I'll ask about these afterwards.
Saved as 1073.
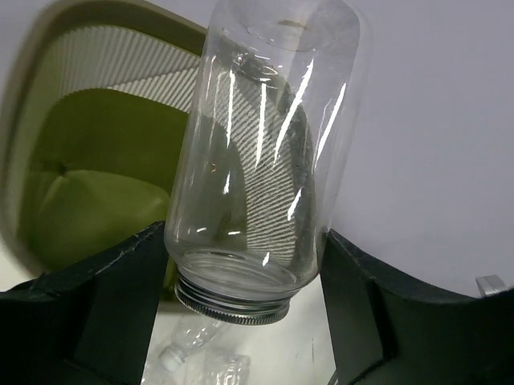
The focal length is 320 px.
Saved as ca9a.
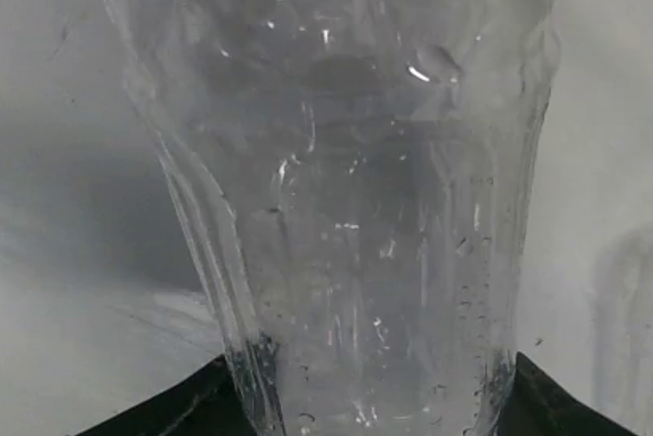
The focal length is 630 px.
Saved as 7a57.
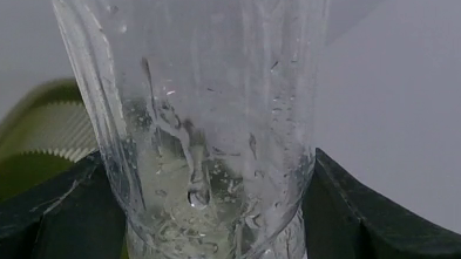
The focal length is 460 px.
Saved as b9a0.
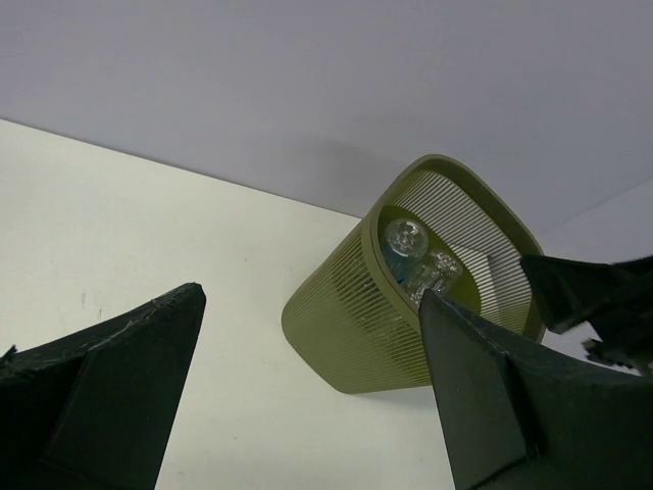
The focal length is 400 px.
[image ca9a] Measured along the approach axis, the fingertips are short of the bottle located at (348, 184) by 2.1 cm.
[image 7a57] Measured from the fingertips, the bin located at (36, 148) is 33.5 cm away.
